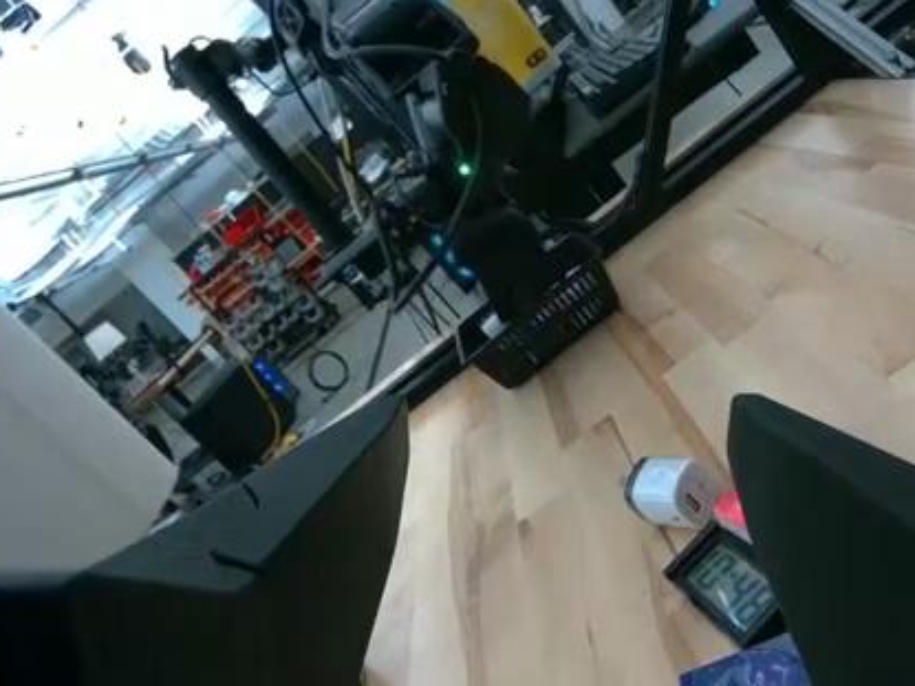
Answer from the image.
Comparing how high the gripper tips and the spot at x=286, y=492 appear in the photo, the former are higher.
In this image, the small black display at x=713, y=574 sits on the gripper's right.
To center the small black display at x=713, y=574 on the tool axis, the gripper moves 7.7 cm right and 15.9 cm down.
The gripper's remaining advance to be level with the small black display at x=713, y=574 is 14.8 cm.
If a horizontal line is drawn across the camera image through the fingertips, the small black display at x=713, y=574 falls below it.
